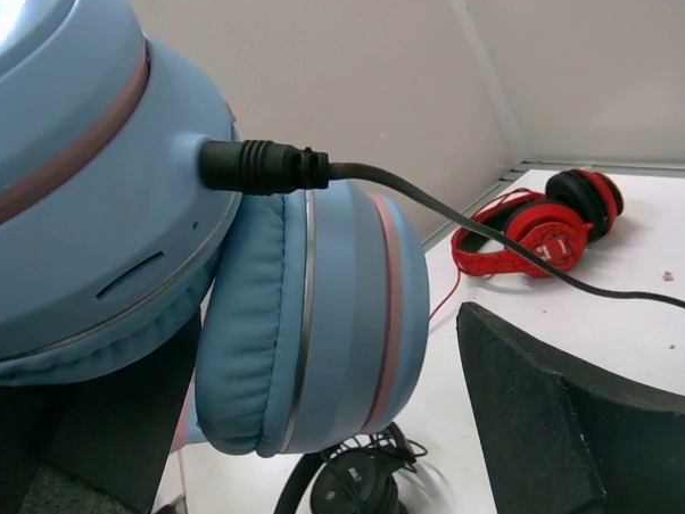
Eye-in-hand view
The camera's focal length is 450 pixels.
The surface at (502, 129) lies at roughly 0.824 m from the camera.
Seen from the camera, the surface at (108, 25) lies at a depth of 0.071 m.
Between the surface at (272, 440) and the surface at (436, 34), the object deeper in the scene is the surface at (436, 34).
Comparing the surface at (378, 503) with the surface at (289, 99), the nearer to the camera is the surface at (378, 503).
